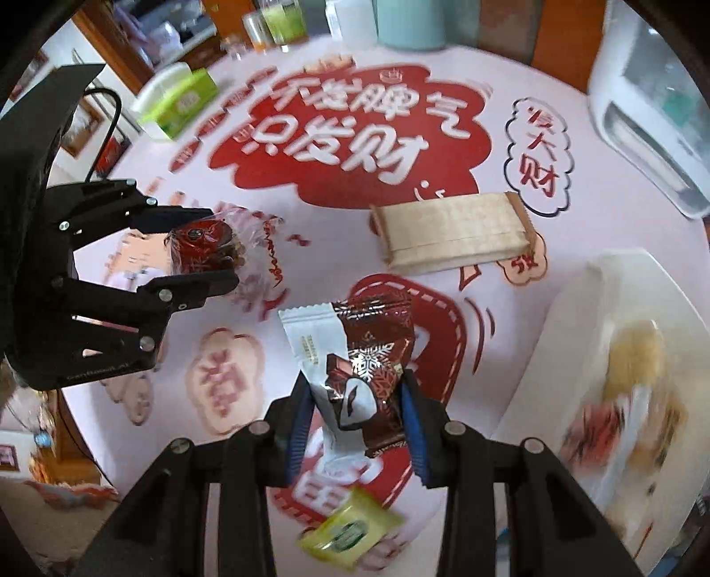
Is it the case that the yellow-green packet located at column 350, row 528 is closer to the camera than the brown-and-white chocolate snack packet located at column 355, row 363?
No
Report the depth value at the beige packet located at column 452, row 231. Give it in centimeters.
That's 20 centimeters.
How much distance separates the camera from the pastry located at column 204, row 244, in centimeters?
It's 15 centimeters away.
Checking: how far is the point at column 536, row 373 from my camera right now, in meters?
About 0.17 meters.
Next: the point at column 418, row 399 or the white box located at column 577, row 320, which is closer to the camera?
That's the point at column 418, row 399.
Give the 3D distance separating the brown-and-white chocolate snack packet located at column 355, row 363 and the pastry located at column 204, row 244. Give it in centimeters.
Approximately 13 centimeters.
